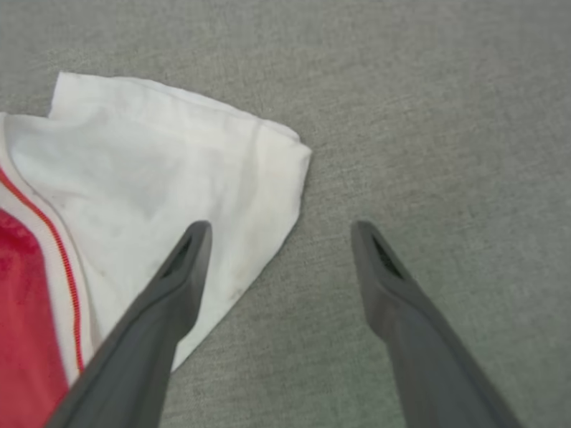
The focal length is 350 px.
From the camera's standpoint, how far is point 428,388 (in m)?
0.07

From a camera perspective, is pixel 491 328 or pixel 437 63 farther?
pixel 437 63

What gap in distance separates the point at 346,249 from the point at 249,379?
63mm

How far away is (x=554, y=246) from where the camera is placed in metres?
0.13

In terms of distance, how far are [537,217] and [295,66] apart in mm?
117

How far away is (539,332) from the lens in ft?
0.41

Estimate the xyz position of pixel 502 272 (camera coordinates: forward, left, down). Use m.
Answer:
(0.131, -0.081, 0.022)

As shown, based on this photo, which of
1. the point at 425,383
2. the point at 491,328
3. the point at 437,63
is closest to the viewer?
the point at 425,383

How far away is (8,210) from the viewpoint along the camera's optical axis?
0.13 metres

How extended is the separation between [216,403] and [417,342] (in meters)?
0.09

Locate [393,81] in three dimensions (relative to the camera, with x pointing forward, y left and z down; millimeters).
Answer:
(152, -47, -58)

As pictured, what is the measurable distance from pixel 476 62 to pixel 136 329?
0.539ft

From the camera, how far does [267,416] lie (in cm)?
13.1

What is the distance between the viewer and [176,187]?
142 mm

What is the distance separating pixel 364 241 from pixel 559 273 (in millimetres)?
86

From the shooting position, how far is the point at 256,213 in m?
0.14

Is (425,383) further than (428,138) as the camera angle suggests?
No

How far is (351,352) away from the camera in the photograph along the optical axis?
132mm

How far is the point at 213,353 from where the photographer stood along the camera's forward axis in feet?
0.45

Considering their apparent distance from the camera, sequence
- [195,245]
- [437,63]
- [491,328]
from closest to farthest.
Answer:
[195,245] → [491,328] → [437,63]

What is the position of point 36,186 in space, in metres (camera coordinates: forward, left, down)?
(0.131, 0.097, -0.011)

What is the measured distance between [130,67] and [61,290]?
10.8 centimetres

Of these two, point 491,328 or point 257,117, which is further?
point 257,117
